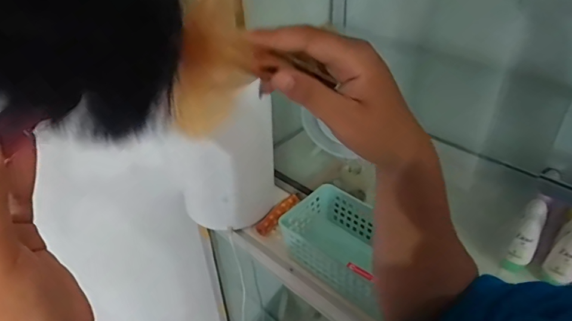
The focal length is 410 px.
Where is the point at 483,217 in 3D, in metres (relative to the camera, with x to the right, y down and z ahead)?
(0.338, 0.097, 0.695)

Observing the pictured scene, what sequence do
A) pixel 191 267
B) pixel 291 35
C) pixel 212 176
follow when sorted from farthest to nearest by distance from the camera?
pixel 191 267 > pixel 212 176 > pixel 291 35

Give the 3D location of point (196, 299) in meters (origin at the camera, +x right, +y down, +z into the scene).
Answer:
(-0.225, 0.352, 1.027)

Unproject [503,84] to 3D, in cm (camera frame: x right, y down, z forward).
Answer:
(38.0, -13.3, 71.3)

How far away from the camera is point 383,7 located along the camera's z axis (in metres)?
0.995

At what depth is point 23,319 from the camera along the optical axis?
0.181m

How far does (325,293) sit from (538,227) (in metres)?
0.341

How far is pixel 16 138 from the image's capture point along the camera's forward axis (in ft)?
0.650

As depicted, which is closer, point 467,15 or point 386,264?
point 386,264

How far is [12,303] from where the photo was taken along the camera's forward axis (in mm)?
179

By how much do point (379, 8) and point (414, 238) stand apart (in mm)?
794

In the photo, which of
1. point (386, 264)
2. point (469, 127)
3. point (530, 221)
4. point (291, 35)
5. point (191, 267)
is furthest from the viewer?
point (191, 267)

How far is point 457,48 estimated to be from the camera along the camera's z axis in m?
0.974

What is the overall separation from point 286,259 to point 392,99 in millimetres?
466

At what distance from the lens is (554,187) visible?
0.479 meters

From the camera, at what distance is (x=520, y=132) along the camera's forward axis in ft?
2.503

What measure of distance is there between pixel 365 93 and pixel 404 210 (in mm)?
118

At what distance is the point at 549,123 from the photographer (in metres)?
0.715

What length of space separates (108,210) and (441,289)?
0.637 metres

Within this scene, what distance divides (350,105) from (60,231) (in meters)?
0.690

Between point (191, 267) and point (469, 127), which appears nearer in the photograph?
point (469, 127)

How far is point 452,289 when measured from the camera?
1.264 feet

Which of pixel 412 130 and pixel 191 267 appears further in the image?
pixel 191 267
